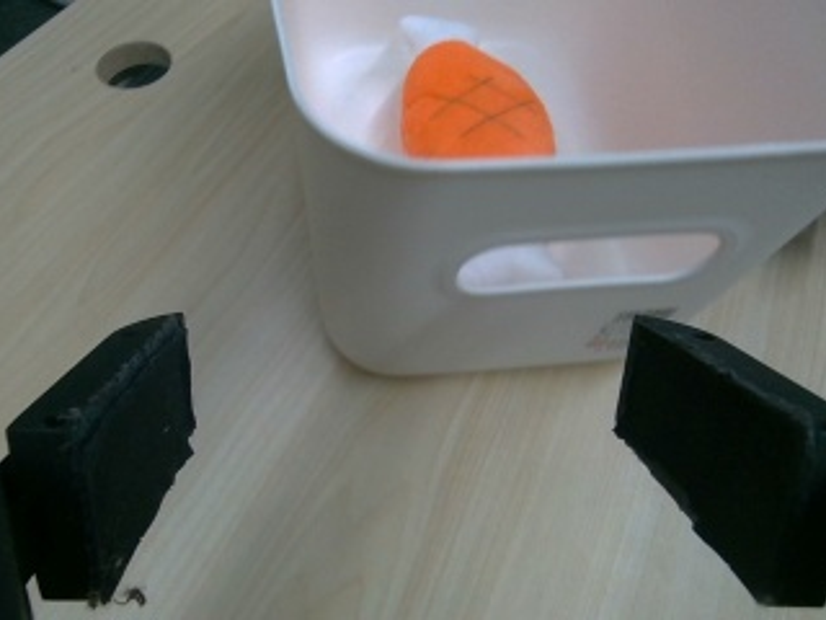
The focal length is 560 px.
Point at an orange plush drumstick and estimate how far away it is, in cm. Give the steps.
Pixel: (476, 114)
Endpoints: (403, 99), (538, 99)
Apparent size = 538 − 403 = 135 px
Real size ≈ 7.1 cm
Depth = focal length × real size ÷ apparent size = 560 × 7.1 ÷ 135 = 29.5 cm
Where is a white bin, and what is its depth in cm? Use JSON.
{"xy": [468, 300], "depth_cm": 19.8}
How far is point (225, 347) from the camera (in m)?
0.273
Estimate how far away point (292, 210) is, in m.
0.314
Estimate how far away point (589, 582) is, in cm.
22.5
